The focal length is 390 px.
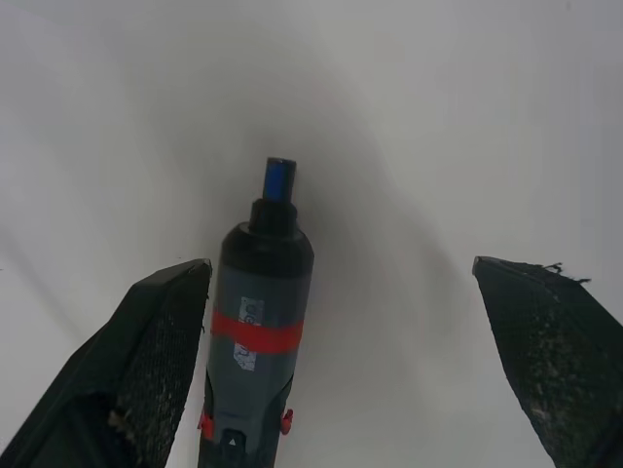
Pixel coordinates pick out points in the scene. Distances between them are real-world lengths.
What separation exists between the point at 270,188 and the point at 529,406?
8.9cm

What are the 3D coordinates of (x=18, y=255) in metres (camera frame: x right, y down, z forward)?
(-0.117, 0.008, 0.152)

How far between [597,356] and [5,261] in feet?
0.631

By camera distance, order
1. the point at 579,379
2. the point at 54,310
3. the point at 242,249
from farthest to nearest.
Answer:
the point at 54,310 → the point at 242,249 → the point at 579,379

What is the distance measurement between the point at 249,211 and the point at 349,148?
41 mm

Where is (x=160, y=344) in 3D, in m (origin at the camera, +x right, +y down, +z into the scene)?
(-0.028, 0.020, 0.069)

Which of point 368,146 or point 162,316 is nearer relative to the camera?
point 162,316

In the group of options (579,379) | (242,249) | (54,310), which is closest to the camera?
(579,379)

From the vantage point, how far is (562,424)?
0.069 meters

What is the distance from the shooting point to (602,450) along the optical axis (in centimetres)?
6.1

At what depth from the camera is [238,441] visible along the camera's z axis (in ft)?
0.438

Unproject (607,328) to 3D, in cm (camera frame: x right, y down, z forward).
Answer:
(5.0, 1.6, 6.4)

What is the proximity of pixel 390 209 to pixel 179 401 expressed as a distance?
9.2 centimetres

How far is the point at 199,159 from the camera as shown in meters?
0.134

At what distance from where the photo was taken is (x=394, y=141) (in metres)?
0.132

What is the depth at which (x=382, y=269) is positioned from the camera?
0.141 meters

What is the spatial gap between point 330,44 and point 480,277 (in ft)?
0.285

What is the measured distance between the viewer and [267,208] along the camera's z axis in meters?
0.122

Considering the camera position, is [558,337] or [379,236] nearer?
[558,337]

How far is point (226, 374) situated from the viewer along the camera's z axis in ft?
0.419

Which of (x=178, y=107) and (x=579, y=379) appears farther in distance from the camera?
(x=178, y=107)

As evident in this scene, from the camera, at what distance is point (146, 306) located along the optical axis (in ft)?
0.230

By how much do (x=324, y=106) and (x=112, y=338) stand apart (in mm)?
98
